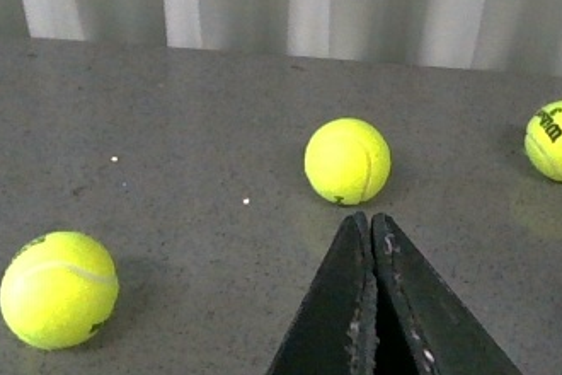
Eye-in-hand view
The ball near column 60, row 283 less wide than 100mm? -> yes
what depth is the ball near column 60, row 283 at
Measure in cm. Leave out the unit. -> 39.0
